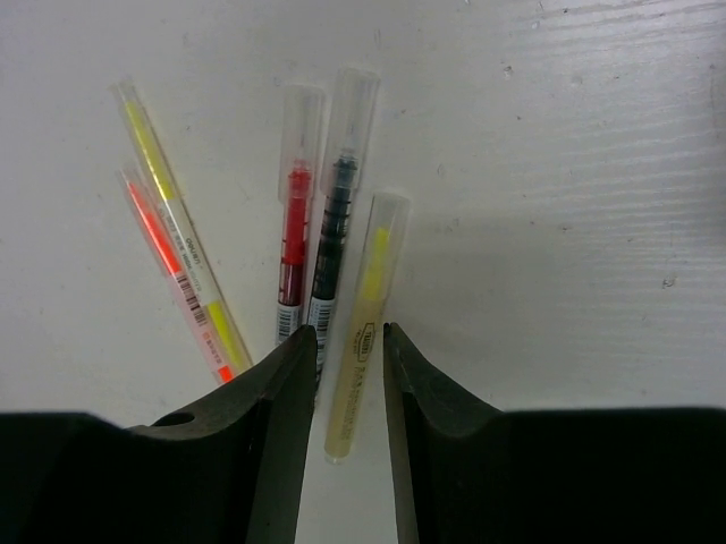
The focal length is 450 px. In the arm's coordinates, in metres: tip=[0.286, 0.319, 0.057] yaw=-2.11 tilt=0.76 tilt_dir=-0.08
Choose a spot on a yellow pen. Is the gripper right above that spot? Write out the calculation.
Yellow pen: pixel (389, 212)
Where the gripper would land: (375, 313)
Error right in the picture: about 0.006 m
Error up in the picture: about 0.039 m
Picture right, in the arm's axes = (cos(yaw), sin(yaw)) = (cos(-2.11), sin(-2.11)) = (-0.513, -0.858)
Picture up, in the arm's axes = (-sin(yaw), cos(yaw)) = (0.858, -0.513)
Move = error right * picture right + error up * picture up = 0.006 * (-0.513, -0.858) + 0.039 * (0.858, -0.513) = (0.030, -0.025) m
New position = tip + move = (0.286, 0.319) + (0.030, -0.025) = (0.316, 0.294) m
Distance to move = sqrt(0.030^2 + (-0.025)^2) = 0.039 m
Lined up (within 0.02 m)? 0.039 >= 0.02, so no
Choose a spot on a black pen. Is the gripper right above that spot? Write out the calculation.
Black pen: pixel (356, 87)
Where the gripper would land: (375, 313)
Error right in the picture: about -0.005 m
Error up in the picture: about 0.081 m
Picture right, in the arm's axes = (cos(yaw), sin(yaw)) = (cos(-2.11), sin(-2.11)) = (-0.513, -0.858)
Picture up, in the arm's axes = (-sin(yaw), cos(yaw)) = (0.858, -0.513)
Move = error right * picture right + error up * picture up = -0.005 * (-0.513, -0.858) + 0.081 * (0.858, -0.513) = (0.072, -0.037) m
New position = tip + move = (0.286, 0.319) + (0.072, -0.037) = (0.358, 0.282) m
Distance to move = sqrt(0.072^2 + (-0.037)^2) = 0.081 m
Lined up (within 0.02 m)? 0.081 >= 0.02, so no
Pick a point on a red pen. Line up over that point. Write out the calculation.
Red pen: pixel (303, 101)
Where the gripper would land: (375, 313)
Error right in the picture: about -0.026 m
Error up in the picture: about 0.077 m
Picture right, in the arm's axes = (cos(yaw), sin(yaw)) = (cos(-2.11), sin(-2.11)) = (-0.513, -0.858)
Picture up, in the arm's axes = (-sin(yaw), cos(yaw)) = (0.858, -0.513)
Move = error right * picture right + error up * picture up = -0.026 * (-0.513, -0.858) + 0.077 * (0.858, -0.513) = (0.079, -0.017) m
New position = tip + move = (0.286, 0.319) + (0.079, -0.017) = (0.365, 0.302) m
Distance to move = sqrt(0.079^2 + (-0.017)^2) = 0.081 m
Lined up to begin with (within 0.02 m)? 0.081 >= 0.02, so no
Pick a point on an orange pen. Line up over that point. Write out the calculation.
Orange pen: pixel (154, 232)
Where the gripper would land: (375, 313)
Error right in the picture: about -0.106 m
Error up in the picture: about 0.027 m
Picture right, in the arm's axes = (cos(yaw), sin(yaw)) = (cos(-2.11), sin(-2.11)) = (-0.513, -0.858)
Picture up, in the arm's axes = (-sin(yaw), cos(yaw)) = (0.858, -0.513)
Move = error right * picture right + error up * picture up = -0.106 * (-0.513, -0.858) + 0.027 * (0.858, -0.513) = (0.078, 0.077) m
New position = tip + move = (0.286, 0.319) + (0.078, 0.077) = (0.364, 0.396) m
Distance to move = sqrt(0.078^2 + 0.077^2) = 0.110 m
Lined up to begin with (within 0.02 m)? 0.110 >= 0.02, so no
